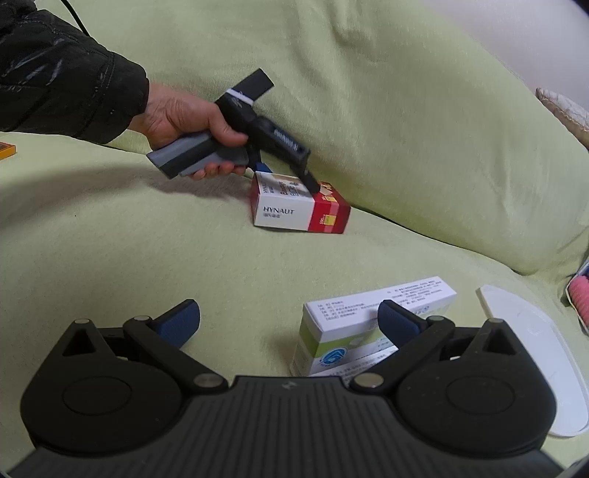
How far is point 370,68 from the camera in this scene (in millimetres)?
438

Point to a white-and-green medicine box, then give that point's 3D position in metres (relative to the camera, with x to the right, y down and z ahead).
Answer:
(350, 331), at (0.032, 0.049, 0.134)

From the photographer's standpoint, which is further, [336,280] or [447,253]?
[447,253]

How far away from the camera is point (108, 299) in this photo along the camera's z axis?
0.191 meters

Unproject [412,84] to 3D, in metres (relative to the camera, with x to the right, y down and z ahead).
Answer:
(0.240, -0.296, 0.435)

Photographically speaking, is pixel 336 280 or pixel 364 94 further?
pixel 364 94

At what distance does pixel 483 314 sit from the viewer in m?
0.319

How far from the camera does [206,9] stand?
39.2 centimetres

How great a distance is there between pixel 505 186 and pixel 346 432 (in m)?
0.688

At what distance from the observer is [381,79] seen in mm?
443

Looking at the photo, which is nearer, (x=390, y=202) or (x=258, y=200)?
(x=258, y=200)

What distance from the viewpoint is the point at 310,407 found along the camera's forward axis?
50 millimetres

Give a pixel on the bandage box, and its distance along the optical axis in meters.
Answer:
(298, 210), 0.363 meters

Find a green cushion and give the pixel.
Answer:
(405, 129)

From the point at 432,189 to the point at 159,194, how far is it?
0.513 meters

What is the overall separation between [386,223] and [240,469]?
553mm

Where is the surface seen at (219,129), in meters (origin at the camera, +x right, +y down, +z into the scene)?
(-0.075, -0.115, 0.275)

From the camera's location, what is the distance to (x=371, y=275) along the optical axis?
0.344 m

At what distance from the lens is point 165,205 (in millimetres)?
347

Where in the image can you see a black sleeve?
(55, 74)

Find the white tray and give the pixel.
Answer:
[534, 349]

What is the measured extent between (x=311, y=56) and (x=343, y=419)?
0.551m
